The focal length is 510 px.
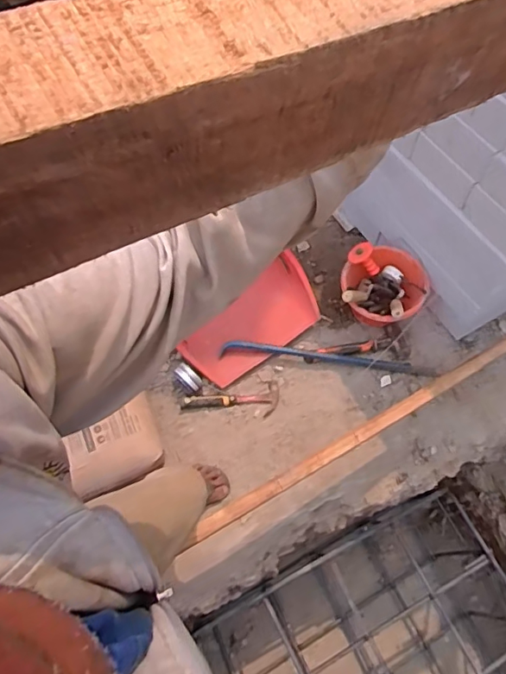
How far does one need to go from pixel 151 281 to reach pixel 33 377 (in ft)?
0.311

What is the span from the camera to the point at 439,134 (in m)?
1.200

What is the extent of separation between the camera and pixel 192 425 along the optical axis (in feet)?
4.876

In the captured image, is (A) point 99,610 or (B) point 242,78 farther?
(A) point 99,610

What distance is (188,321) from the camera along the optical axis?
1.352 feet

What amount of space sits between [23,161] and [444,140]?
128.0 centimetres

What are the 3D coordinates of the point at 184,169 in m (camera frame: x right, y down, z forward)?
(-0.020, -0.048, 0.144)

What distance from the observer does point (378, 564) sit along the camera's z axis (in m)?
2.115

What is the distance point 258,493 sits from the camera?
1.157 meters

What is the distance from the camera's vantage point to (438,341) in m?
1.580

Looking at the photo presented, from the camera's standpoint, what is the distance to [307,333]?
5.272ft

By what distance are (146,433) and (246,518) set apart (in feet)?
1.163

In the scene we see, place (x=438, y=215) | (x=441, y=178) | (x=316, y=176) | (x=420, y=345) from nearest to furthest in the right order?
(x=316, y=176) → (x=441, y=178) → (x=438, y=215) → (x=420, y=345)

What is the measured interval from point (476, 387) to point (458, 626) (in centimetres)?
113.0

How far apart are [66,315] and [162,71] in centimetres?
19.7

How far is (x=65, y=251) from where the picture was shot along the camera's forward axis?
0.151m

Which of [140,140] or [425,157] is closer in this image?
[140,140]

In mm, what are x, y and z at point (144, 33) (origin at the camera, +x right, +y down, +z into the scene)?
(-27, -75, 123)

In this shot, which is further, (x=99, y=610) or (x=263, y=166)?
(x=99, y=610)

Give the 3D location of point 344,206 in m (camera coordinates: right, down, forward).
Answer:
(0.325, -0.462, 1.772)

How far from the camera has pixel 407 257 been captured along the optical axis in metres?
1.532

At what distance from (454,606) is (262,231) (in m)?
2.228

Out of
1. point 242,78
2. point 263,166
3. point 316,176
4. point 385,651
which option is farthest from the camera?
point 385,651
